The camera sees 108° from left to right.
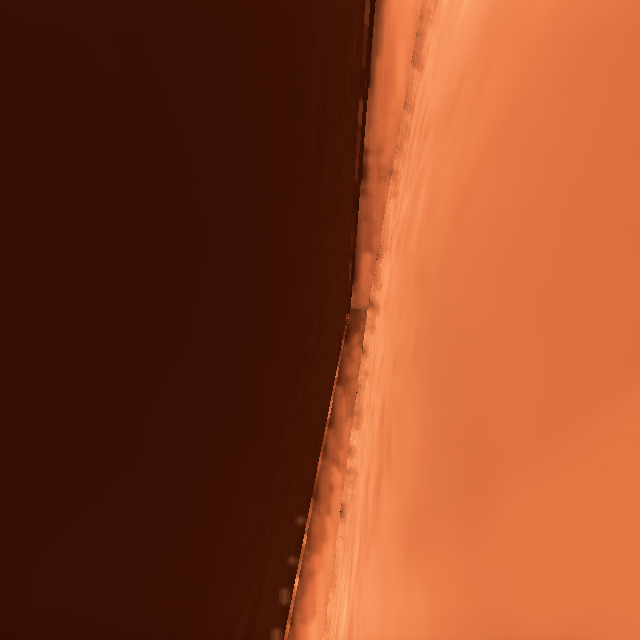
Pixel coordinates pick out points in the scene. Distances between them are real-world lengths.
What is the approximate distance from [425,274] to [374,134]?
0.80 metres

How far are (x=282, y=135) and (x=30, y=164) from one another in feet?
0.57

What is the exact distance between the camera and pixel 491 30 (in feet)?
0.24

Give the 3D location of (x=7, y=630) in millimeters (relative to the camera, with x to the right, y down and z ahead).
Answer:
(-86, 86, 63)

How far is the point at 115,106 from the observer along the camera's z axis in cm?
7.0

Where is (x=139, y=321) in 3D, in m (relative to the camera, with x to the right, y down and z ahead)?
(-0.069, 0.001, 0.088)

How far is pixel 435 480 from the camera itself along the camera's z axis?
0.07 m

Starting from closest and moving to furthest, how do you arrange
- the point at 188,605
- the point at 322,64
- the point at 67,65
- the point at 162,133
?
the point at 67,65
the point at 162,133
the point at 188,605
the point at 322,64

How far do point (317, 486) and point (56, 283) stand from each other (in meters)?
1.02

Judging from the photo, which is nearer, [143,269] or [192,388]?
[143,269]

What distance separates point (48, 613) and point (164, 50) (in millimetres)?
192

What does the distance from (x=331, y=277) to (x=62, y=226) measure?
0.49m

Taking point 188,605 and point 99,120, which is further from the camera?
point 188,605

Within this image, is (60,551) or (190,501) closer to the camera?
(60,551)

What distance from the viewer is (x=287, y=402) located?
1.036ft

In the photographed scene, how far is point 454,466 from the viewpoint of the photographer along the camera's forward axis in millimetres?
56

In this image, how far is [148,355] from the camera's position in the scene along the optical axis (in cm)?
9.4

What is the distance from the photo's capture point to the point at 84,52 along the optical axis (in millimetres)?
61

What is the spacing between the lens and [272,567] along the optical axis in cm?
37.6

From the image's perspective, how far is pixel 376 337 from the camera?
359mm

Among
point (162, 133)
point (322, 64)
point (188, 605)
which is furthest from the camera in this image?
point (322, 64)

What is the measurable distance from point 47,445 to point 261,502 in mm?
270

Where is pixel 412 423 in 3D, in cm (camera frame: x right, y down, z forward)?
(3.9, 4.4, 9.6)
